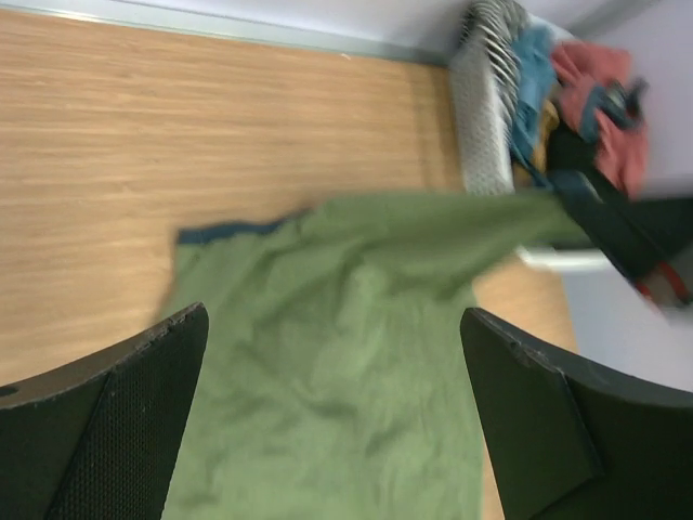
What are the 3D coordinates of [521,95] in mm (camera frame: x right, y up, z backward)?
(237, 227, -575)

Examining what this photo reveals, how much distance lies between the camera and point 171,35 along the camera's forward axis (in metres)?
0.434

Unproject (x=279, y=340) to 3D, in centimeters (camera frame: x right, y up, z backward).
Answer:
(-7.0, -8.0, -43.7)

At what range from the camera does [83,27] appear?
393 millimetres

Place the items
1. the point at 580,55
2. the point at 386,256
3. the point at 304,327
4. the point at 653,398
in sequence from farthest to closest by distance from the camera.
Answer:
the point at 580,55
the point at 386,256
the point at 304,327
the point at 653,398

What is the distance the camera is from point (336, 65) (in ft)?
1.743

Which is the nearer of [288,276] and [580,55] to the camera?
[288,276]

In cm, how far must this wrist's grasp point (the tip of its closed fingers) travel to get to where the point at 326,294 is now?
32.5

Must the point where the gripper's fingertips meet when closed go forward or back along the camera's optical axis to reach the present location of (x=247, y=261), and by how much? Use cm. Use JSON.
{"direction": "forward", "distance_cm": 28.4}

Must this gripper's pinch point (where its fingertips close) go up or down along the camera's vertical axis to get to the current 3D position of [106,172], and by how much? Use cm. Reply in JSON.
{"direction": "up", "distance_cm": 9.9}

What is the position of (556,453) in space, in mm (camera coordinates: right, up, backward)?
(43, -39, -86)

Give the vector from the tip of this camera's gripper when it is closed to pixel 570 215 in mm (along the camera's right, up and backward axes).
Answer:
(158, 51, -144)

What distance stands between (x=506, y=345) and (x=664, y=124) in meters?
0.668

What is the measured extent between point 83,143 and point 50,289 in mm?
133

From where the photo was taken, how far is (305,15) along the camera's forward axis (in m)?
0.491

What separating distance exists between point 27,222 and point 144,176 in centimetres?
10.1

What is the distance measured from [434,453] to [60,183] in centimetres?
48.4

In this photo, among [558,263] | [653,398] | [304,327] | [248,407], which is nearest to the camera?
[653,398]

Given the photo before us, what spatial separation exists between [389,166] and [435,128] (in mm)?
111

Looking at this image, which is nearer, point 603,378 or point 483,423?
point 603,378

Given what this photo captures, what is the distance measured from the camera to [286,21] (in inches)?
19.40

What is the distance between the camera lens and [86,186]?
1.220 ft

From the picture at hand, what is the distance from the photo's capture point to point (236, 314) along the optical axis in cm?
42.0

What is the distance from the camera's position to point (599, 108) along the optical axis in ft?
1.859

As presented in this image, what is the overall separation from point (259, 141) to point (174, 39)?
131mm

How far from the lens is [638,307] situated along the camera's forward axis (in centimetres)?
63.7

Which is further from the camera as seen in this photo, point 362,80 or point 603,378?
point 362,80
